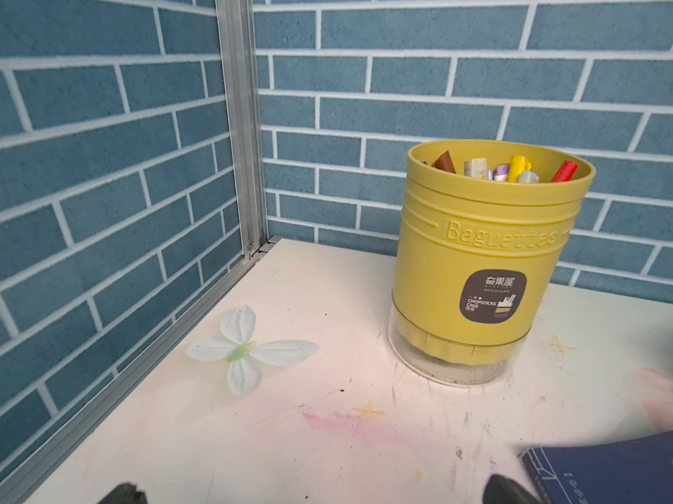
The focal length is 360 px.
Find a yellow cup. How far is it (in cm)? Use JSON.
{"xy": [483, 233], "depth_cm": 21.7}
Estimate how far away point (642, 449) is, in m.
0.226
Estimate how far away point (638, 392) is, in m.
0.281
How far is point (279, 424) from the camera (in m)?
0.261
